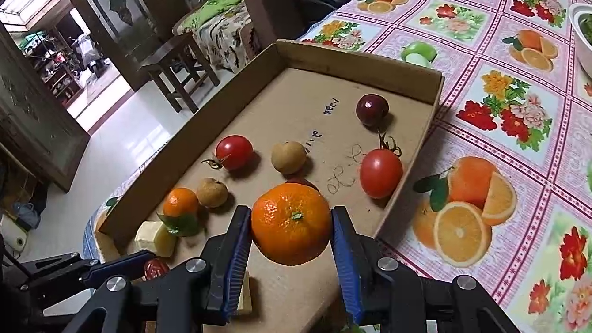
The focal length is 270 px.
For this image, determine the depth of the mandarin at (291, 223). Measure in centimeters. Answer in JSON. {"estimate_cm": 10.4}
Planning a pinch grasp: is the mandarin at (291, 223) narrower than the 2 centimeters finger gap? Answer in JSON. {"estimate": false}
